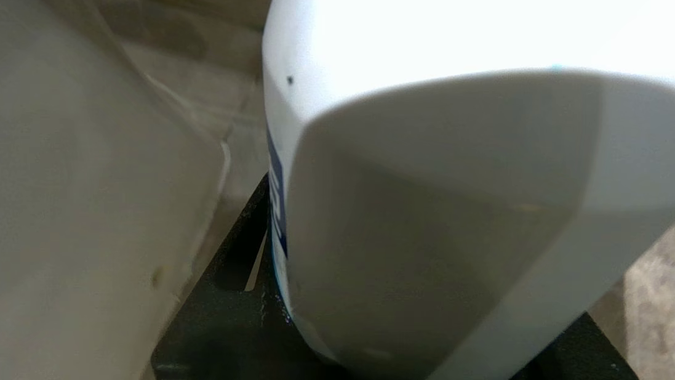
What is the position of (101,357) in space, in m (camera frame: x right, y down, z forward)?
(-0.144, 0.102, 0.237)

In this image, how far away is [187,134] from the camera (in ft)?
1.02

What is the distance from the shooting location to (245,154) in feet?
1.24

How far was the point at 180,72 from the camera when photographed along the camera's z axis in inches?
16.61

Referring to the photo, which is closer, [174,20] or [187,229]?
[187,229]

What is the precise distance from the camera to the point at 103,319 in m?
0.24

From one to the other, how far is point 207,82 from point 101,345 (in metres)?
0.28

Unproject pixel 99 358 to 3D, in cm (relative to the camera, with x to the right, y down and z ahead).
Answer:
(-14.5, 10.2, 23.7)

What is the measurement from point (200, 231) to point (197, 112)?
0.438ft

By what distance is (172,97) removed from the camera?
0.41 m

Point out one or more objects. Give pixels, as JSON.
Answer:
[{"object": "white bottle", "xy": [464, 222]}]

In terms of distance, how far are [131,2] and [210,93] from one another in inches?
6.71

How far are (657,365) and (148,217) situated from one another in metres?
0.32

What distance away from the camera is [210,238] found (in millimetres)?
342

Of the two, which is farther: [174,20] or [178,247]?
[174,20]

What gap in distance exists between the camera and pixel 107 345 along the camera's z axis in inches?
9.45

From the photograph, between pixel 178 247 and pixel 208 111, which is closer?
pixel 178 247

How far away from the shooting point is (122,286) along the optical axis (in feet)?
0.81
